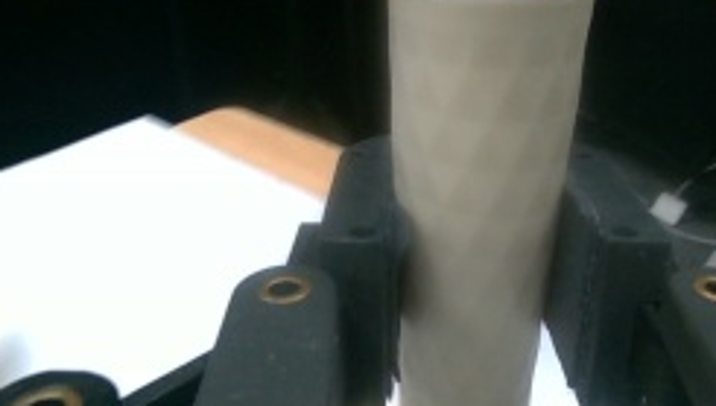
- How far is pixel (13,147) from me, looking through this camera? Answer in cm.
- approximately 120.8 cm
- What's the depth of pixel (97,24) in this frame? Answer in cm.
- approximately 125.6 cm
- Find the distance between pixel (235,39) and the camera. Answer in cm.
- approximately 150.3 cm
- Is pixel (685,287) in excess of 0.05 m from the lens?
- yes
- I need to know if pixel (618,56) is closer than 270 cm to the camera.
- yes
